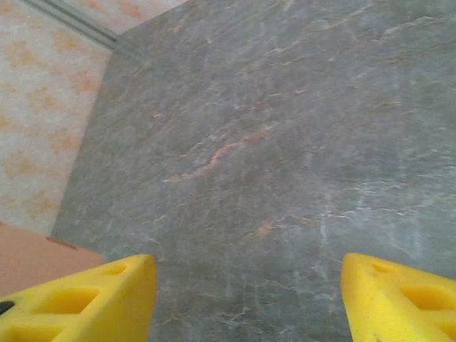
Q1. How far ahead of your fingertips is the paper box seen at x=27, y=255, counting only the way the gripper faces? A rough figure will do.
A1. That'd be 6 cm.

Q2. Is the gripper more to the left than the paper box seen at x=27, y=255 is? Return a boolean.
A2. False

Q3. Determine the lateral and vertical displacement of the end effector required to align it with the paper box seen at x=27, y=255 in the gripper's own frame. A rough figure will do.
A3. You'd move 13 cm to the left and 6 cm down.

